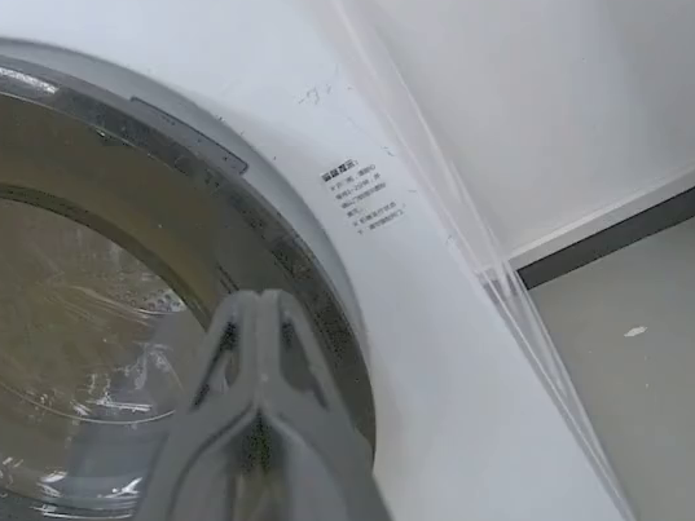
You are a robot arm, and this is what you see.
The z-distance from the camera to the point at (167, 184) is 31.6cm.
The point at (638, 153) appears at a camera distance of 89.6cm.
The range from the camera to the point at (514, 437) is 47.1cm.
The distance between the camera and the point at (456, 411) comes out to 45.9cm.
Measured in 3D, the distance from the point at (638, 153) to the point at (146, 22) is 74.4cm.
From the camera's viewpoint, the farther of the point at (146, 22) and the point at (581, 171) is the point at (581, 171).
